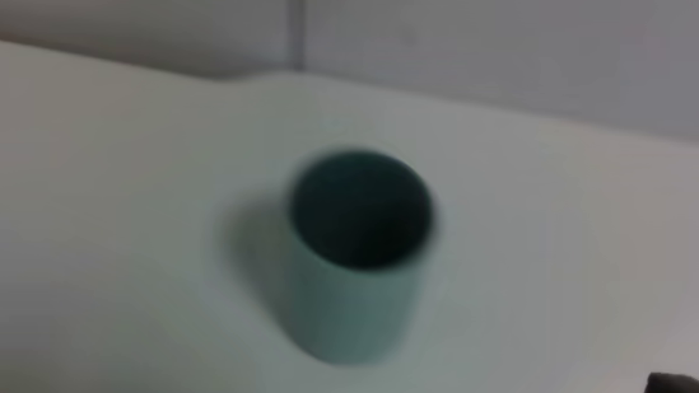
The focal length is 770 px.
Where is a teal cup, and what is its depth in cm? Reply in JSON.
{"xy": [360, 209], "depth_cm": 38.2}
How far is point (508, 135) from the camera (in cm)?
51.6
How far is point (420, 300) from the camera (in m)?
0.435
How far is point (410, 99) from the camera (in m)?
0.530
